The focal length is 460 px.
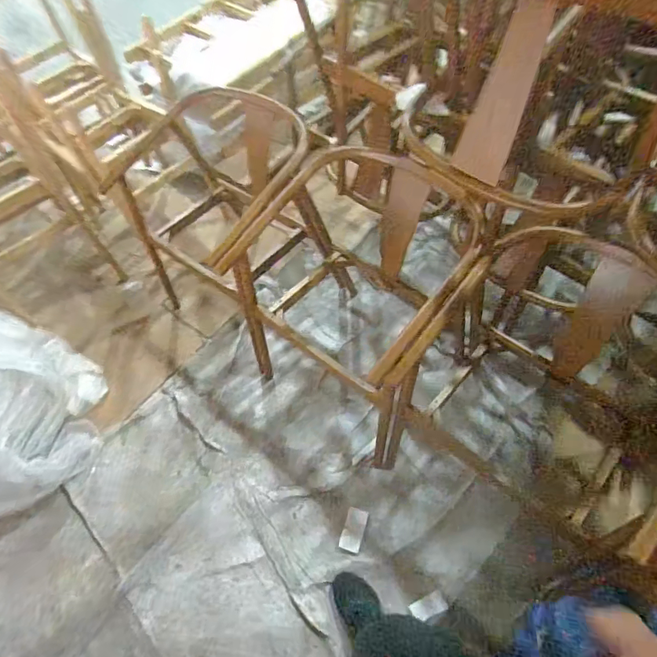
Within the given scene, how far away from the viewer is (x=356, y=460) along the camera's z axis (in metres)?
1.50

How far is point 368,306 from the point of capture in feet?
5.72

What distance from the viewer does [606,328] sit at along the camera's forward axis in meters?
1.25

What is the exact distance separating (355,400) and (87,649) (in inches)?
42.01

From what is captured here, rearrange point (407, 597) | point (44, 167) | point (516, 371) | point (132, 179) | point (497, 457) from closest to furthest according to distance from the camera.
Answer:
point (407, 597), point (497, 457), point (516, 371), point (44, 167), point (132, 179)

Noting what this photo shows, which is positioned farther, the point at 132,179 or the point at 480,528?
the point at 132,179

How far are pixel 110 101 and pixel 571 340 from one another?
2.24 meters

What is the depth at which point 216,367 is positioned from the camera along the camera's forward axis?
168.4 centimetres

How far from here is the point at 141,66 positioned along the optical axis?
230.4cm

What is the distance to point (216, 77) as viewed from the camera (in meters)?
2.22

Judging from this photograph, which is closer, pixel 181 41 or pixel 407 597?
pixel 407 597

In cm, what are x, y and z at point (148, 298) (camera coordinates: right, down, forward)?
(-76.5, -12.9, 193.0)

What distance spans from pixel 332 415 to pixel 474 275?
76.6 cm

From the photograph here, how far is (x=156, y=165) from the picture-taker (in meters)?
2.18

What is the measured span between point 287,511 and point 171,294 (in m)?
1.00

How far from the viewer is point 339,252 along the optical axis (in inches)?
59.00

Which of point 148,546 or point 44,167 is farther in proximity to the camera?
point 44,167

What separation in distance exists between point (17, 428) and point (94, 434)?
21.6 centimetres

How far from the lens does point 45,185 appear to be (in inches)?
76.37

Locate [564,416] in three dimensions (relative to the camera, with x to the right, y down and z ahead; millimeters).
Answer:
(712, 267, 1375)

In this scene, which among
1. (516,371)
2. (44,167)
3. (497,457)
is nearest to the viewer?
(497,457)

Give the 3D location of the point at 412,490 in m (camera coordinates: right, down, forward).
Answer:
(0.259, 0.497, 1.397)

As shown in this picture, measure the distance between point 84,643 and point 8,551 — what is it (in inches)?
13.86
